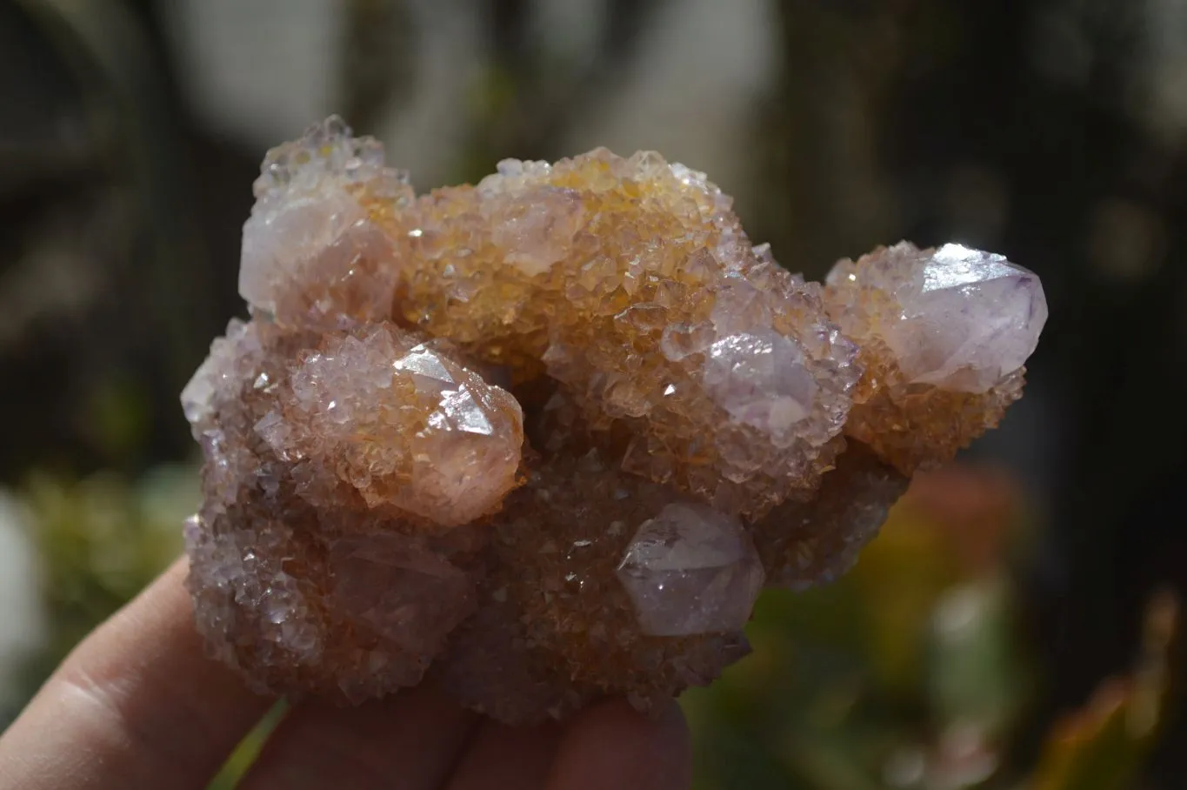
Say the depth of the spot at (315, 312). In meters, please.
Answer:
0.186 meters
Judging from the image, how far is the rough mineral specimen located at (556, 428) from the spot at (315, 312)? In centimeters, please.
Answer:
3.0 centimeters
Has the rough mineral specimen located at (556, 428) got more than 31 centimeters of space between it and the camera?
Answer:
no
